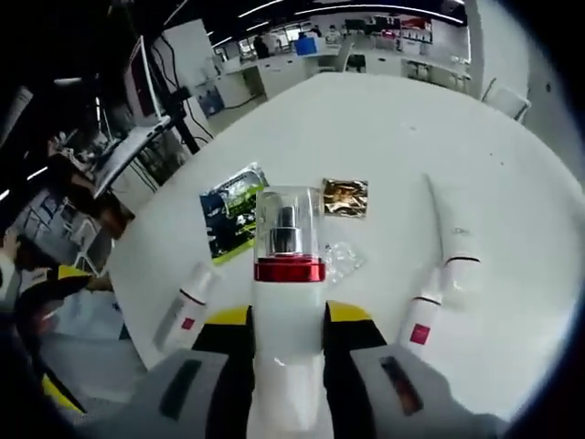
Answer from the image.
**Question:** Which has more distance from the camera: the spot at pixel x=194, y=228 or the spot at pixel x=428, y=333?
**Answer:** the spot at pixel x=194, y=228

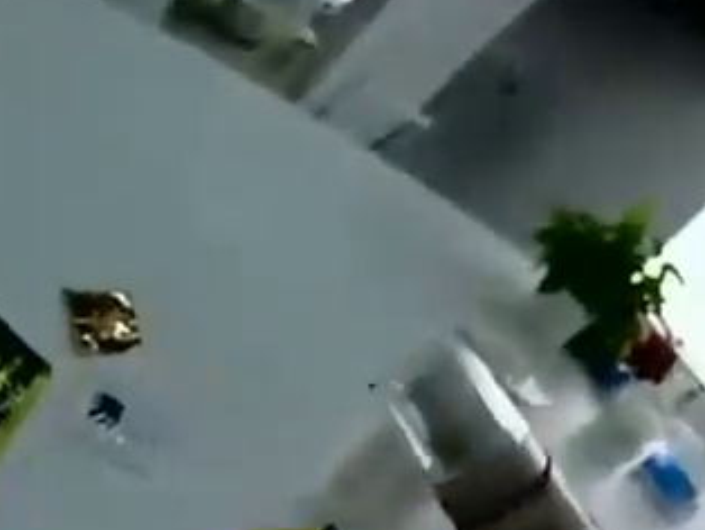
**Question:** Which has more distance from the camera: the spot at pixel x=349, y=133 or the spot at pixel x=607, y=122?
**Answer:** the spot at pixel x=607, y=122

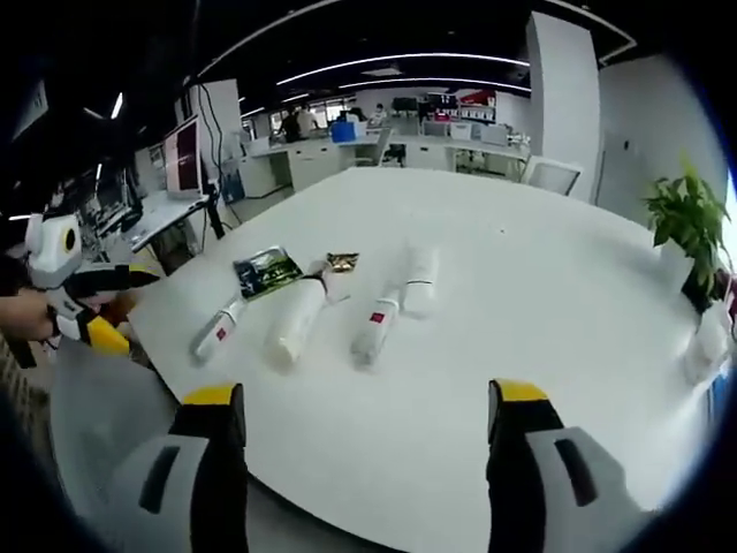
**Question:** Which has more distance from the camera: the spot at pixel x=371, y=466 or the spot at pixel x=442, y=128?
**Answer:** the spot at pixel x=442, y=128

